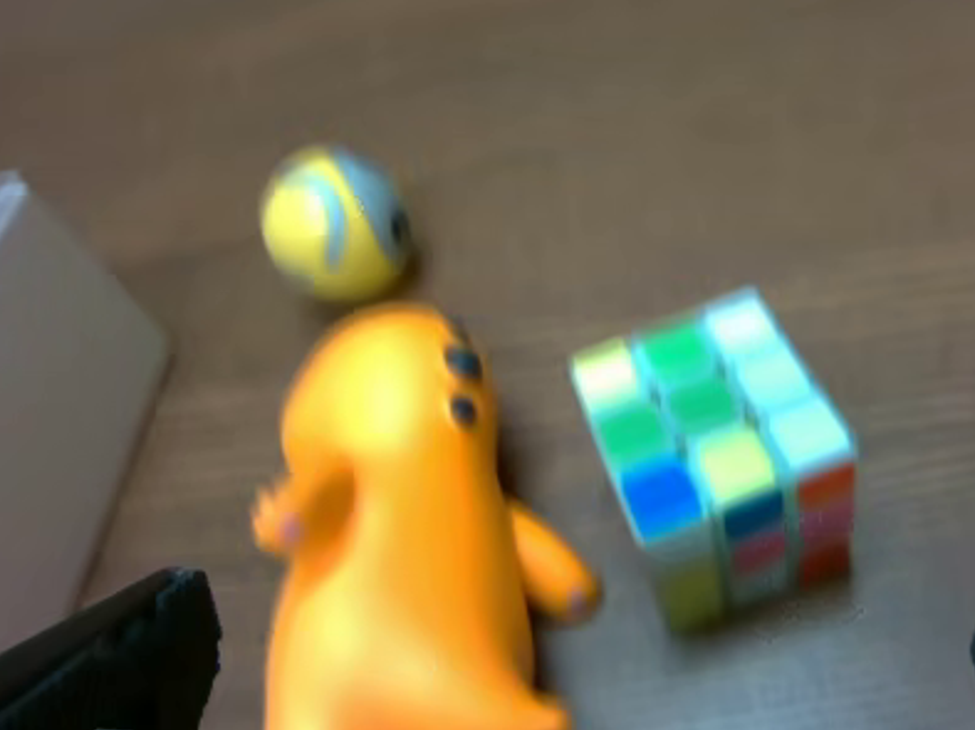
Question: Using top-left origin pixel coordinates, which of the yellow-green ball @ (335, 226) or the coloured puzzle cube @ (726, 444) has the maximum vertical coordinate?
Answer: The coloured puzzle cube.

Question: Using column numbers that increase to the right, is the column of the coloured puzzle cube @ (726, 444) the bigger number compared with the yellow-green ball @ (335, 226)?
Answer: Yes.

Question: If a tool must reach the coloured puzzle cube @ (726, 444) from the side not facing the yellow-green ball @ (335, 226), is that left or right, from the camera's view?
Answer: Right.

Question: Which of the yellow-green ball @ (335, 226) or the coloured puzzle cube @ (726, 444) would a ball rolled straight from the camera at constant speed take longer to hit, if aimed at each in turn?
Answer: The yellow-green ball.

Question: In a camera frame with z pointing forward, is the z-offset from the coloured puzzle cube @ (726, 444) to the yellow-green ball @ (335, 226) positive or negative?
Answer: Positive.

